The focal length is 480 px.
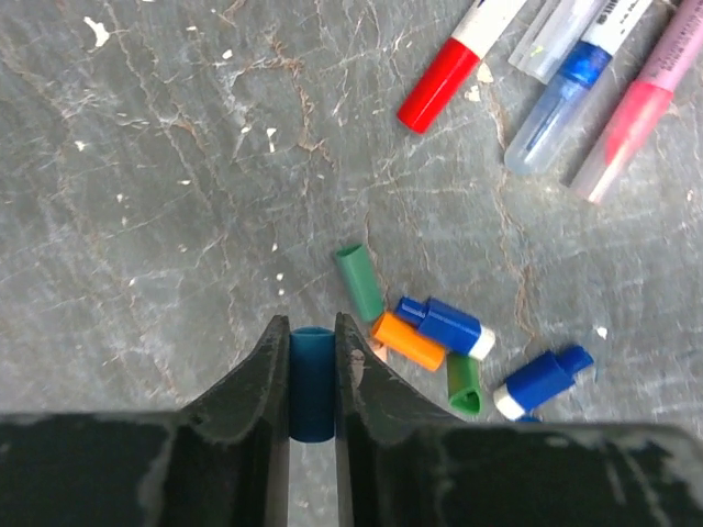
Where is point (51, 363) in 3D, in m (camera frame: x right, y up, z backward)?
(-0.161, -0.054, -0.242)

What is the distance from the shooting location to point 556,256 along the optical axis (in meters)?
0.184

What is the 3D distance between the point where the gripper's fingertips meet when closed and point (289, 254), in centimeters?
5.7

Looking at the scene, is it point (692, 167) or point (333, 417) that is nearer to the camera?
point (333, 417)

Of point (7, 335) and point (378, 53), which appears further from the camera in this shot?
point (7, 335)

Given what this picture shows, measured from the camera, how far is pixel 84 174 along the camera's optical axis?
197mm

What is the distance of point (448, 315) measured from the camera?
0.190 metres

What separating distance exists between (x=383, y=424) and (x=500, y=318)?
139mm

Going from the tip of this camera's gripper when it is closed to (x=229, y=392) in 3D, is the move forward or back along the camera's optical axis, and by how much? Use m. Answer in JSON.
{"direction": "back", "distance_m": 0.063}

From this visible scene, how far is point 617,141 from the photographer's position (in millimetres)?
158

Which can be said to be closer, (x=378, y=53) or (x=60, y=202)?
(x=378, y=53)

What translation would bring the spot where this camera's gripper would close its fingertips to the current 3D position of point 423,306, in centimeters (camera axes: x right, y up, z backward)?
(4.0, 0.2, -4.4)

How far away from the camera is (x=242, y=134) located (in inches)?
7.14

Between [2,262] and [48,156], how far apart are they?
0.067m

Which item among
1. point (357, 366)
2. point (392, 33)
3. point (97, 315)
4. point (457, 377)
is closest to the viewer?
point (357, 366)

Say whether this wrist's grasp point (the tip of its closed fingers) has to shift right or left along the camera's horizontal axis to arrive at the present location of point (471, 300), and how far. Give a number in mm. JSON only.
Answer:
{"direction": "right", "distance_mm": 60}

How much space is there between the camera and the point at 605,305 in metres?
0.190

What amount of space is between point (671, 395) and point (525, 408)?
0.059m

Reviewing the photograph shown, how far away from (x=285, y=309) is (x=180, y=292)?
5.0cm

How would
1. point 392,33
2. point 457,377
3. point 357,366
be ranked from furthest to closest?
point 457,377, point 392,33, point 357,366

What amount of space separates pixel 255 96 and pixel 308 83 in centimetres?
2.1

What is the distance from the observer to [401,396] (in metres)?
0.085

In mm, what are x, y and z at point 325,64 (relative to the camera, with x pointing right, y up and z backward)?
(-9, 71, -168)

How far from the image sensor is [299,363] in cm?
11.8

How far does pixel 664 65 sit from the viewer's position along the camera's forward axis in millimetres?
147

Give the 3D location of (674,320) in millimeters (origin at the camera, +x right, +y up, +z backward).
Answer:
(123, -22, -188)

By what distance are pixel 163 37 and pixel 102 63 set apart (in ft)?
0.092
